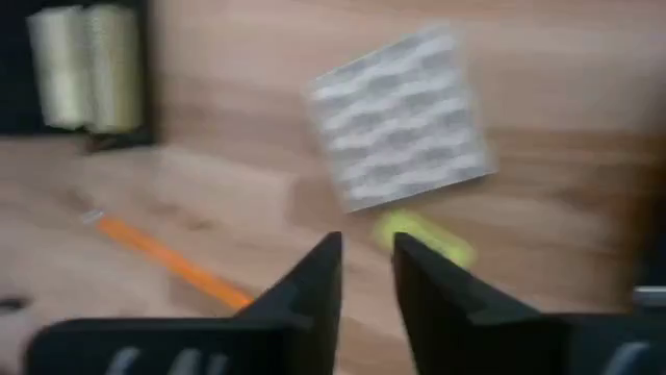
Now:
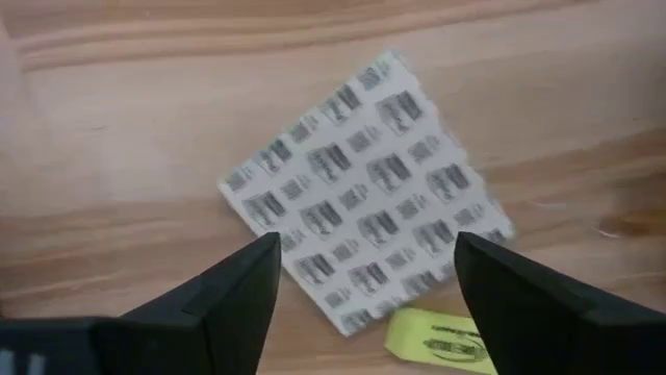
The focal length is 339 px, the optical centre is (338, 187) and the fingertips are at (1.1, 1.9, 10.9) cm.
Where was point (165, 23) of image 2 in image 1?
out of view
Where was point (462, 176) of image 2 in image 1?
[465, 120]
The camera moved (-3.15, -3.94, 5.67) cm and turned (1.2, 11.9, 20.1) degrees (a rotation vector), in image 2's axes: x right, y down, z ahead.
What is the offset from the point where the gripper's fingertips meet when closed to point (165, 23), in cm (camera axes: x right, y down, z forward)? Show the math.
In image 1: out of view, so can't triangulate
Estimated depth: about 11.2 cm
Right of the camera = (x - centre x) * depth / focal length = (165 - 338) * 11.2 / 339 = -5.7 cm
Down from the camera = (y - centre y) * depth / focal length = (23 - 187) * 11.2 / 339 = -5.4 cm
From the fingertips = (right, down, depth) - fingertips = (-5.7, -5.4, 11.2) - (1.1, 1.9, 10.9) = (-6.8, -7.3, 0.3) cm
Between the fingers? no
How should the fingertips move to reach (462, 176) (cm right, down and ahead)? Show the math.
In image 1: (465, 120)
Lens distortion: small
Without the rotation = (465, 120) rotated by (-1.2, -11.9, -20.1) degrees = (363, 104)
Disparity in x = 363 - 462 = -99 px
Pixels from centre = 363 - 338 = 25 px
Depth = (focal length * move right - pixels from centre * move ahead) / disparity = (339 * (-3.15) - 25 * 5.67) / (-99) = (-1067.85 - 141.75) / (-99) = -1209.6 / (-99) = 12.2 cm
Right of the camera = (x - centre x) * depth / focal length = (462 - 338) * 12.2 / 339 = 4.5 cm
Down from the camera = (y - centre y) * depth / focal length = (176 - 187) * 12.2 / 339 = -0.4 cm
From the fingertips = (right, down, depth) - fingertips = (4.5, -0.4, 12.2) - (1.1, 1.9, 10.9) = (3.4, -2.3, 1.3) cm
Between the fingers? no
